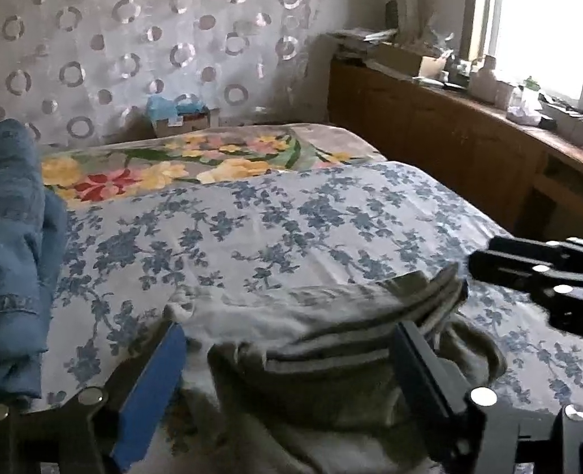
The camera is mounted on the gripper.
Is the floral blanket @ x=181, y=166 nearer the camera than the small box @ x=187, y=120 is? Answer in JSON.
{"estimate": true}
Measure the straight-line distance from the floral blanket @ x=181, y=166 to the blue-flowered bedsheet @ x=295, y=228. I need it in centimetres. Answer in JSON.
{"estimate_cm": 82.7}
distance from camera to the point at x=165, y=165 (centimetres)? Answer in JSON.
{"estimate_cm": 108.1}
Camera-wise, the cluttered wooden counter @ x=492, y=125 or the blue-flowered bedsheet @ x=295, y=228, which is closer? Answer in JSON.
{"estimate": "blue-flowered bedsheet"}
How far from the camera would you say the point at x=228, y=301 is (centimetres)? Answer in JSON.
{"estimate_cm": 26.2}
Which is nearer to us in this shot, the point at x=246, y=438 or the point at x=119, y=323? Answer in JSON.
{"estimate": "point at x=246, y=438"}
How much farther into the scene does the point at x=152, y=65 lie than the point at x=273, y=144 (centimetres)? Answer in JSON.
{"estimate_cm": 37.2}
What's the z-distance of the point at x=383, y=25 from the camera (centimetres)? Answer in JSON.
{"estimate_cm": 207.2}
